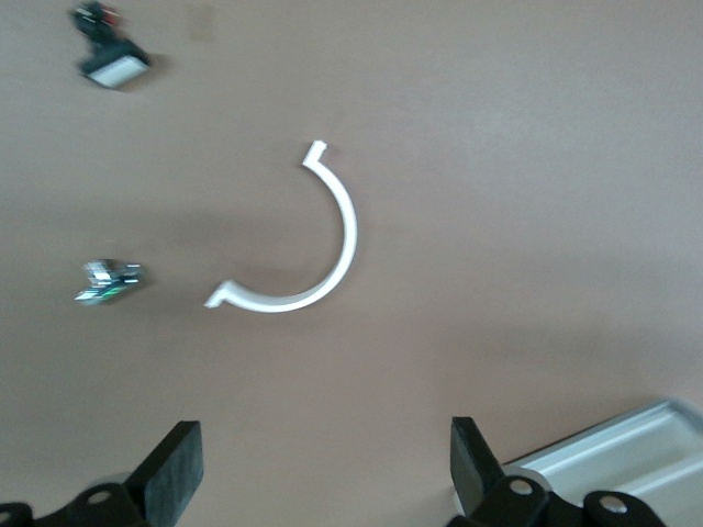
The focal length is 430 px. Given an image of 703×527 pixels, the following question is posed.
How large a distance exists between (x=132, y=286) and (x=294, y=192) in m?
0.192

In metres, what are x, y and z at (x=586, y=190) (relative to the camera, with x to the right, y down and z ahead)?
(0.237, -0.080, 0.435)

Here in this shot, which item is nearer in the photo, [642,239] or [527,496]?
[527,496]

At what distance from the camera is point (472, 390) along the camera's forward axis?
1.581 feet

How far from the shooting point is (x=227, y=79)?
0.392m

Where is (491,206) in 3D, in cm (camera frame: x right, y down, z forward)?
(13.9, -6.3, 43.4)

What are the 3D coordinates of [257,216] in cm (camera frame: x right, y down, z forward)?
(-9.7, -5.1, 42.3)

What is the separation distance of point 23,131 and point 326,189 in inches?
11.26

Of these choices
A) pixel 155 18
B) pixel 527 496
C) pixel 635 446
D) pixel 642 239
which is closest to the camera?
pixel 527 496

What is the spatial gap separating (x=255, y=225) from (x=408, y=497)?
0.371 metres

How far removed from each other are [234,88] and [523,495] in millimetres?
398

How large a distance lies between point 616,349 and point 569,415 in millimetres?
94

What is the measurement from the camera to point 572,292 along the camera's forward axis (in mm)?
460

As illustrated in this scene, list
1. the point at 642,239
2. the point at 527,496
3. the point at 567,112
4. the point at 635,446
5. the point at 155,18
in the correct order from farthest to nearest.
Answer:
the point at 635,446 > the point at 642,239 > the point at 567,112 > the point at 155,18 > the point at 527,496

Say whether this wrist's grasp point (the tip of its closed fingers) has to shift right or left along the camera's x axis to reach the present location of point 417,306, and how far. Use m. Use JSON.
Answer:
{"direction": "right", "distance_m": 0.078}

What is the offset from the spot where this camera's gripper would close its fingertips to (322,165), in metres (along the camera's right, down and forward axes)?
(-0.021, -0.161, 0.243)

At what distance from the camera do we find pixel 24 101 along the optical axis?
38.7 centimetres

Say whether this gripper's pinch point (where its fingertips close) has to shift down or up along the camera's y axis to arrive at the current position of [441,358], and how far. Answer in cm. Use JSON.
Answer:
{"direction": "down", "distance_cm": 3.7}

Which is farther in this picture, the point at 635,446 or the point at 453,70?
the point at 635,446

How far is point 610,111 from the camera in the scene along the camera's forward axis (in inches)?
16.41

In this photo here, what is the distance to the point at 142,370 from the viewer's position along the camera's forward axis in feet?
1.493

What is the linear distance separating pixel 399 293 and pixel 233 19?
30.4 cm

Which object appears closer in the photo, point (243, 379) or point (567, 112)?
point (567, 112)

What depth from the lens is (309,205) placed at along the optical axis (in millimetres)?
423

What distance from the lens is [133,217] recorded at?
0.417m

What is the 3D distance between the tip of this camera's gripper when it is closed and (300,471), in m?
0.379

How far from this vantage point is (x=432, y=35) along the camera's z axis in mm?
392
